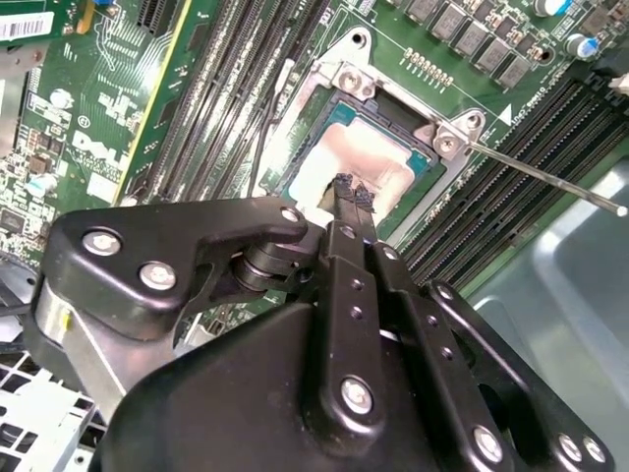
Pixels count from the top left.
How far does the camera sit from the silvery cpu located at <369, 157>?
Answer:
Approximately 159 mm
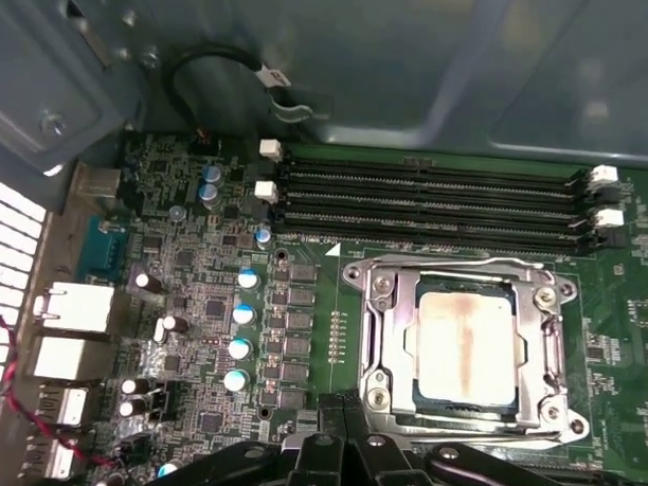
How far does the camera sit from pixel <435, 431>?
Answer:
Approximately 166 mm
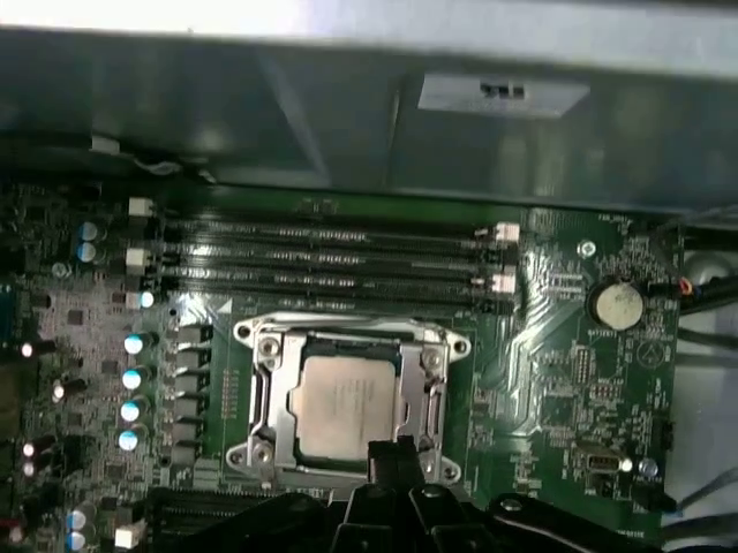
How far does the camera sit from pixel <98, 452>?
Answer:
Approximately 200 mm
